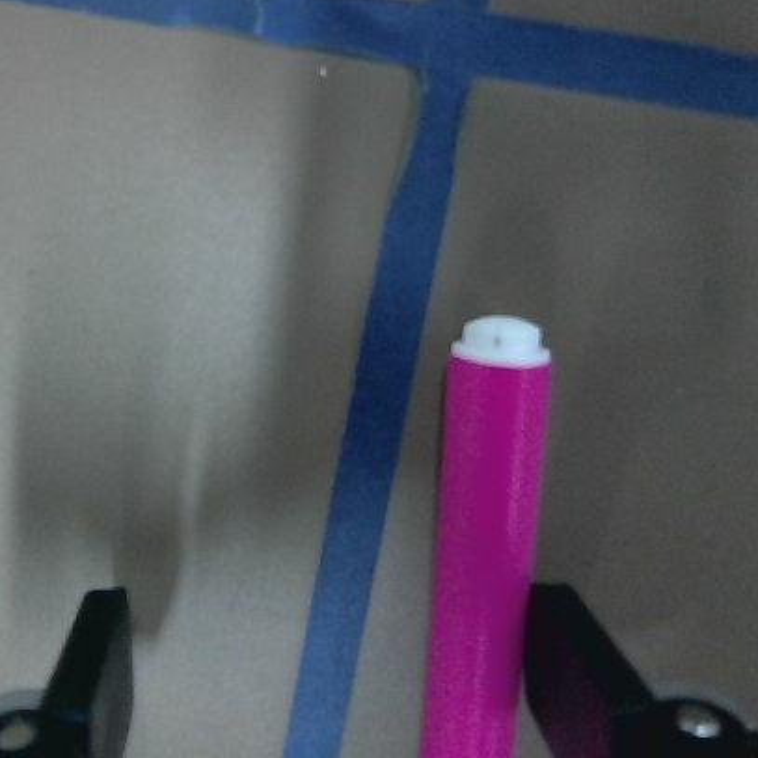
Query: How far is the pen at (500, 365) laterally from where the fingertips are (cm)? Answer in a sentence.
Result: The lateral shift required before the jaws line up with the pen at (500, 365) is 2.6cm to the right.
